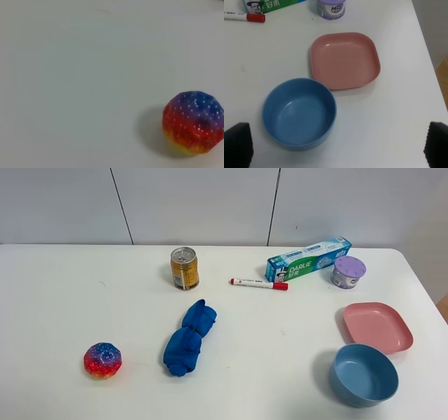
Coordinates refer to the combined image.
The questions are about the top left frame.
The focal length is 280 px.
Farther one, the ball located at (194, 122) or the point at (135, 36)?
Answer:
point at (135, 36)
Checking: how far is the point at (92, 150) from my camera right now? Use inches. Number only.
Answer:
13
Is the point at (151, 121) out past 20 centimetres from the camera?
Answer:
yes
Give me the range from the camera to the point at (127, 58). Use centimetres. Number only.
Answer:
41
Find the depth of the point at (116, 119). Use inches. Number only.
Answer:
14
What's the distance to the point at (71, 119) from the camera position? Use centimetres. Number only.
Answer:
36
